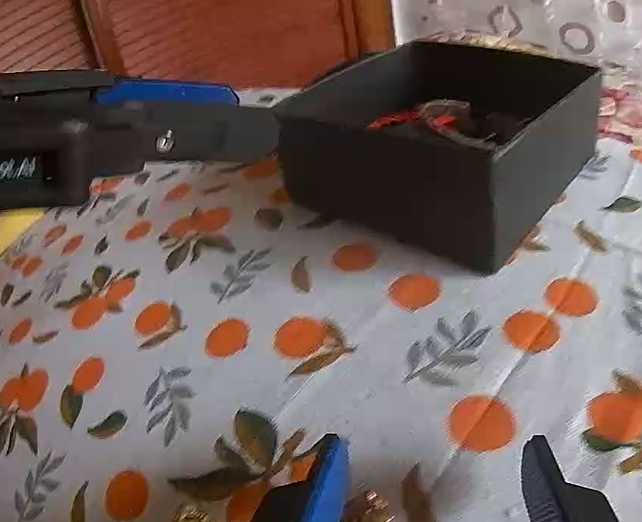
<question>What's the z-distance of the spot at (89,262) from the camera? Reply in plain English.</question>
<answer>The estimated depth of the spot at (89,262) from the camera is 0.284 m.</answer>
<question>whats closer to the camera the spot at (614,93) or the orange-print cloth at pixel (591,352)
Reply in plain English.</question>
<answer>For the spot at (614,93) versus the orange-print cloth at pixel (591,352), closer to the camera is the orange-print cloth at pixel (591,352).</answer>
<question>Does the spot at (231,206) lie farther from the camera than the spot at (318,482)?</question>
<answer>yes</answer>
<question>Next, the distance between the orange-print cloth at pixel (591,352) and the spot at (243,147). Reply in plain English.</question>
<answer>A string stretched from the orange-print cloth at pixel (591,352) to the spot at (243,147) would measure 0.136 m.</answer>
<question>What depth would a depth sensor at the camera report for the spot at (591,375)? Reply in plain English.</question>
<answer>The spot at (591,375) lies at roughly 0.135 m from the camera.</answer>
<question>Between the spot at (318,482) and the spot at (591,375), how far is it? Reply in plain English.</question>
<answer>From the spot at (591,375) to the spot at (318,482) it is 0.102 m.</answer>
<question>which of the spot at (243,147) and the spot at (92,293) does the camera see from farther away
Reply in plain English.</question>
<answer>Out of the spot at (243,147) and the spot at (92,293), the one further from the camera is the spot at (92,293).</answer>
